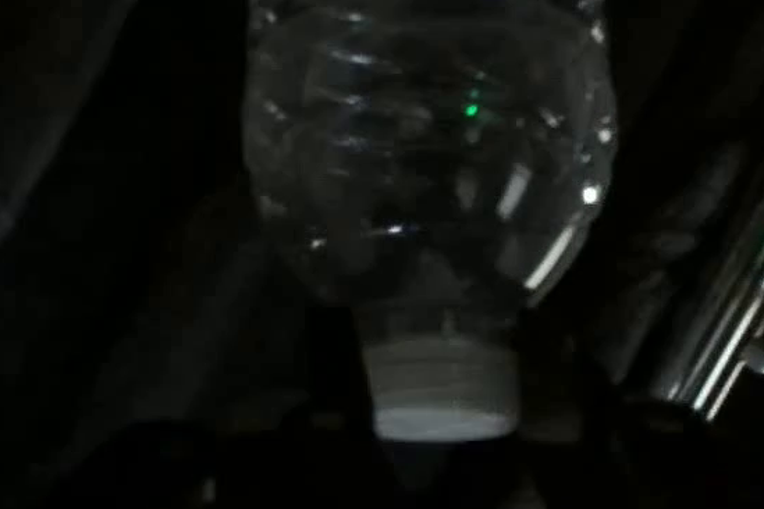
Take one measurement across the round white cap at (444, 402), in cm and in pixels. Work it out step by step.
True size: about 1.7 cm
Edge pixels: (436, 333), (449, 442)
Size in the image = sqrt((449 - 436)^2 + (442 - 333)^2) = 110 px
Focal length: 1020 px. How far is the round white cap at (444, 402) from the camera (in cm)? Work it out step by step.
Distance from the camera = focal length * true size / size in the image = 1020 * 1.7 / 110 = 15.8 cm
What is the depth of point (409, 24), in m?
0.149
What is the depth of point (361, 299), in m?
0.154
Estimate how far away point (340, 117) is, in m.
0.150
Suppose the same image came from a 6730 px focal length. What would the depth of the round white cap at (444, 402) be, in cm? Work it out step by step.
Distance from the camera = focal length * true size / size in the image = 6730 * 1.7 / 110 = 104.0 cm
